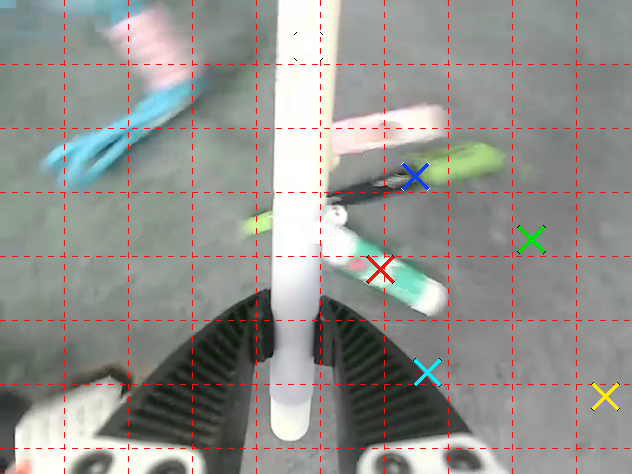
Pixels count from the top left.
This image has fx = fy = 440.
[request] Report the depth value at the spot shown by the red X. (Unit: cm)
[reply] Approximately 23.9 centimeters
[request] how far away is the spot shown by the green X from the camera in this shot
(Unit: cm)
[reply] Approximately 26.4 centimeters
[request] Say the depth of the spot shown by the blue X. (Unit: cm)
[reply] Approximately 23.9 centimeters
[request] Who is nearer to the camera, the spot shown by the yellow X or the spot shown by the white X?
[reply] The spot shown by the white X
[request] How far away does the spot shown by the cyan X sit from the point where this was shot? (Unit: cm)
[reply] Approximately 28.1 centimeters
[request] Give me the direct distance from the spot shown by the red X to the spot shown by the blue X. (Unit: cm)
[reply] Approximately 5.3 centimeters
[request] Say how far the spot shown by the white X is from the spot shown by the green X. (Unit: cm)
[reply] Approximately 21.4 centimeters
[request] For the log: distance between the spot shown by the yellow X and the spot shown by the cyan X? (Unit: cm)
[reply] Approximately 12.9 centimeters
